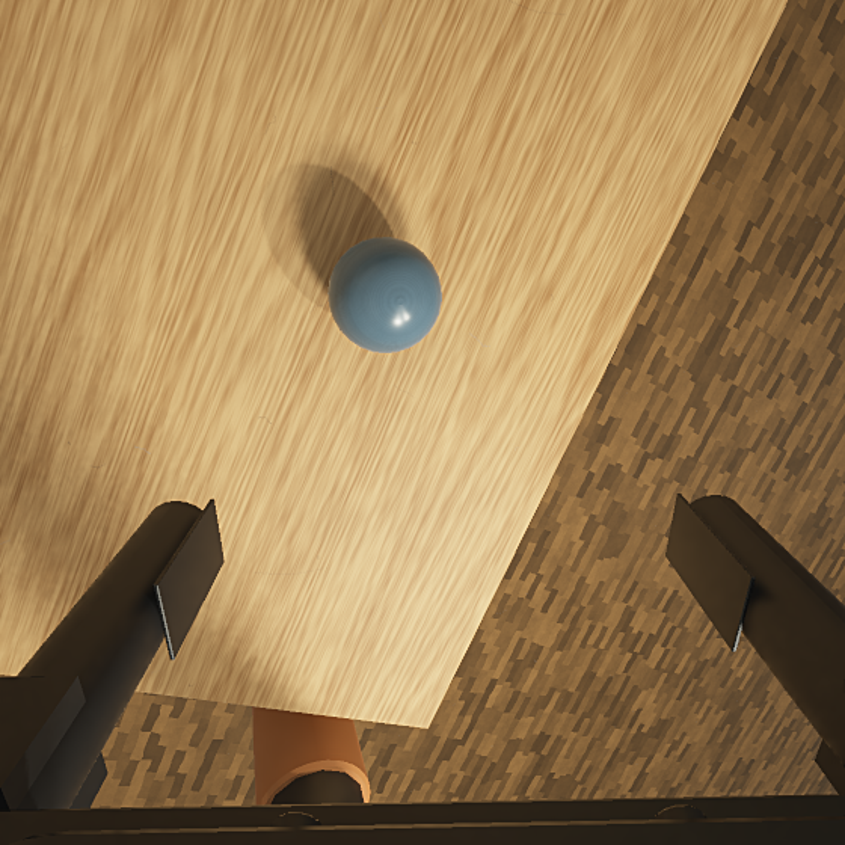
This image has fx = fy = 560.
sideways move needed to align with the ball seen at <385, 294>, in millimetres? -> 21 mm left
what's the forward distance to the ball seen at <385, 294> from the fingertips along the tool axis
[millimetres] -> 205 mm
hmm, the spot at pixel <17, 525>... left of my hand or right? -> Left
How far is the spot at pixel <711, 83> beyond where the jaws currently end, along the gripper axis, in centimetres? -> 35.2 cm
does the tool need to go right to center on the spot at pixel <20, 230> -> No
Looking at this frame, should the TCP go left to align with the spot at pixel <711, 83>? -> No
